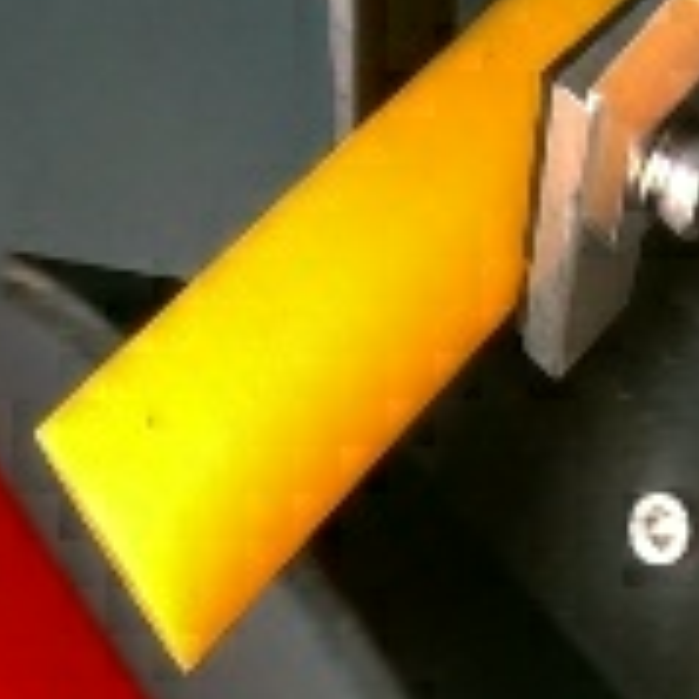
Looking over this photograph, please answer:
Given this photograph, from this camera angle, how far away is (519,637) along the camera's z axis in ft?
0.52

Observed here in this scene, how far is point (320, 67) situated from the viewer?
0.22 m

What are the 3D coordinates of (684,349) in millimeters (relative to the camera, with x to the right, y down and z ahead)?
(59, 0, 158)

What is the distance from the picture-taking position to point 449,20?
0.16 metres

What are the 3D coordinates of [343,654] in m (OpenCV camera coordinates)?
(-0.001, 0.035, 0.138)

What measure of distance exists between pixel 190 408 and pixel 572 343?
5.7 centimetres

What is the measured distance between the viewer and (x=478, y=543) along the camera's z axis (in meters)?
0.18

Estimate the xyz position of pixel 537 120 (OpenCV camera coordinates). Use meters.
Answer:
(0.026, -0.024, 0.128)

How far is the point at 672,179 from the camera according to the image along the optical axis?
11.4cm

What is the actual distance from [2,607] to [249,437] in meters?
0.15

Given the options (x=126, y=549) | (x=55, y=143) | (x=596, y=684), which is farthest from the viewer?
(x=55, y=143)

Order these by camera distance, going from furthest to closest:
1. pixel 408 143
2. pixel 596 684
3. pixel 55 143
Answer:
pixel 55 143, pixel 596 684, pixel 408 143

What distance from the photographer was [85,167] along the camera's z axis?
27.2cm

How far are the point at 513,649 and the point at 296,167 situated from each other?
0.11m

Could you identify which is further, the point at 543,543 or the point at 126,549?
the point at 543,543

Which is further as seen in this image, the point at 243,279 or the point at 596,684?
the point at 596,684

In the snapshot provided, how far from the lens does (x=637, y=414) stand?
0.16 m

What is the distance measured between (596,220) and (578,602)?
0.07m

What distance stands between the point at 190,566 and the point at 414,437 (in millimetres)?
79

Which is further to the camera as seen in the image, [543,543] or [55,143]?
[55,143]

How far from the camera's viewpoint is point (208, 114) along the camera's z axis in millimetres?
242

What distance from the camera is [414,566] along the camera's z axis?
0.519 ft
